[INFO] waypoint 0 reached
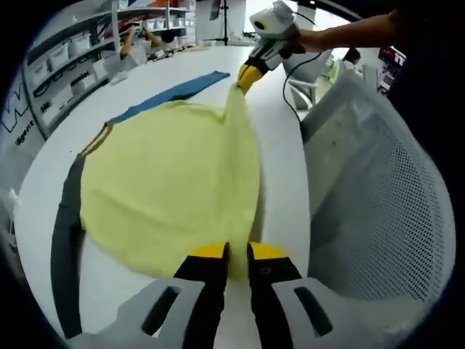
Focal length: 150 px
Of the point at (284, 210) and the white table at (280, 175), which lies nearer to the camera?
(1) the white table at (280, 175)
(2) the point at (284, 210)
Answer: 2
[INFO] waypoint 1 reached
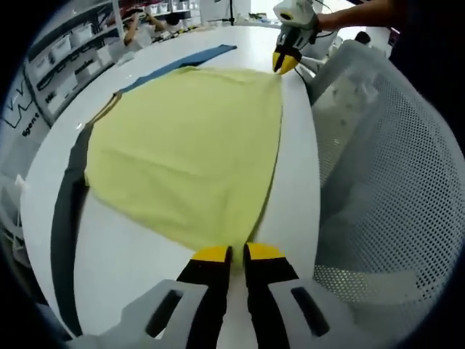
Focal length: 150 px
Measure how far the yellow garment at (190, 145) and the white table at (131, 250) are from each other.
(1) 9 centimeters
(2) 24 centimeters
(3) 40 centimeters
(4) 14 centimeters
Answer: 4
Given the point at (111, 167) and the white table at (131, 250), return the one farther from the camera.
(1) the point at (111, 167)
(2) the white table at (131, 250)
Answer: 1
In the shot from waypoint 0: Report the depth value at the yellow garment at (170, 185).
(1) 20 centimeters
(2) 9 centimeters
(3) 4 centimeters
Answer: 1
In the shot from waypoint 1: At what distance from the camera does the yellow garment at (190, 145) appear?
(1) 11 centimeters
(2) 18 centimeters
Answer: 2
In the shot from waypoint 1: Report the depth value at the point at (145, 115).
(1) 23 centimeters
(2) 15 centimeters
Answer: 1
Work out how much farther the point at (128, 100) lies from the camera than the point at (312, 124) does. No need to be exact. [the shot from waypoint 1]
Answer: 6 centimeters
